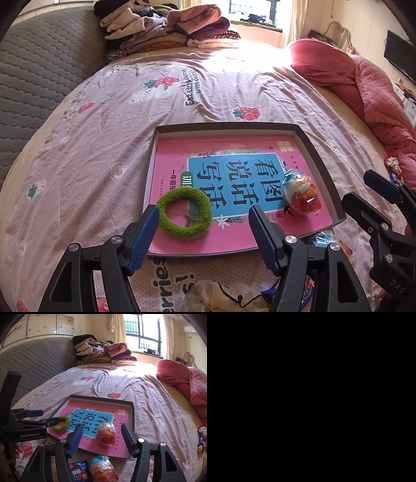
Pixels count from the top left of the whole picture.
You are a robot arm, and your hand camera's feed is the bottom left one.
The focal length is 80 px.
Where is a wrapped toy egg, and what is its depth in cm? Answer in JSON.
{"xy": [106, 433], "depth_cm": 18.4}
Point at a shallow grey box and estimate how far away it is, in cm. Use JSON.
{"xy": [132, 415], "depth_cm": 27.3}
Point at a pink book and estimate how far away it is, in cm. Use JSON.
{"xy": [90, 407], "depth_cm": 33.9}
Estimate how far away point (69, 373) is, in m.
0.733
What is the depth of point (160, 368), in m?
0.546
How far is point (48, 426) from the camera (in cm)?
12.7
